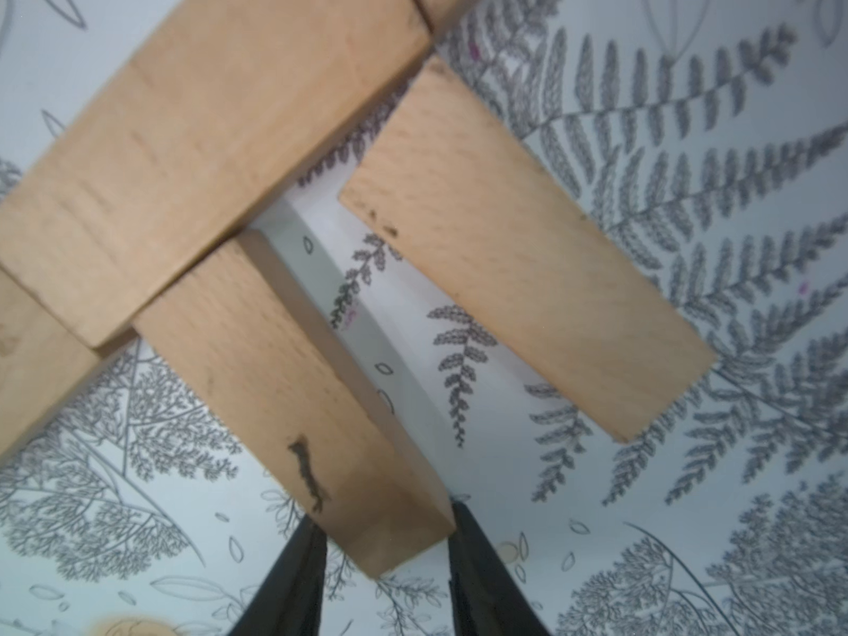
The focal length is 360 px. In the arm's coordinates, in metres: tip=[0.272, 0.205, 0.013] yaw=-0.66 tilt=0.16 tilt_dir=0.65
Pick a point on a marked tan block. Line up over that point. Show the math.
Marked tan block: pixel (286, 397)
Where the gripper would land: (384, 523)
Error right in the picture ≈ -0.020 m
Error up in the picture ≈ 0.042 m
Picture right, in the arm's axes = (cos(yaw), sin(yaw)) = (cos(-0.66), sin(-0.66)) = (0.790, -0.613)
Picture up, in the arm's axes = (-sin(yaw), cos(yaw)) = (0.613, 0.790)
Move = error right · picture right + error up · picture up = -0.020 · (0.790, -0.613) + 0.042 · (0.613, 0.790) = (0.010, 0.045) m
Target = tip + move = (0.272, 0.205) + (0.010, 0.045) = (0.282, 0.250) m
Distance to move = √(0.010² + 0.045²) = 0.046 m
Lined up before the move (within 0.02 m)? 0.046 ≥ 0.02, so no
